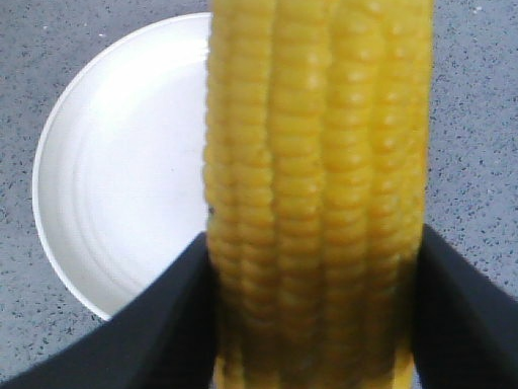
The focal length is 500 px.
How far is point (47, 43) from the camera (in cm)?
35.1
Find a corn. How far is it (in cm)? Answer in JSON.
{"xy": [320, 63], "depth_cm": 8.7}
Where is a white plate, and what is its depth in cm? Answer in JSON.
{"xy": [119, 207], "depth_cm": 30.3}
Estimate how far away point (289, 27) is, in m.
0.086
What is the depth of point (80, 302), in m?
0.290
